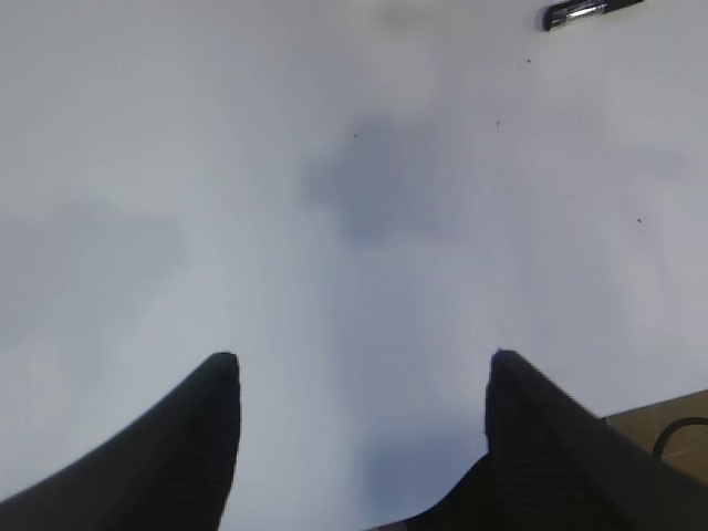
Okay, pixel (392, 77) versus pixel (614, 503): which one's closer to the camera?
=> I'd say pixel (614, 503).
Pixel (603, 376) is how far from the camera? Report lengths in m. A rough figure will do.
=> Roughly 0.31 meters from the viewpoint.
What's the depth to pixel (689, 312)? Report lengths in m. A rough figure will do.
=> Roughly 0.32 meters from the viewpoint.
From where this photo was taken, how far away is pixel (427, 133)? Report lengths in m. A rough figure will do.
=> Close to 0.30 meters.
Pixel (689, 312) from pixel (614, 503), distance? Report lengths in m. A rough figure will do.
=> Just about 0.30 meters.
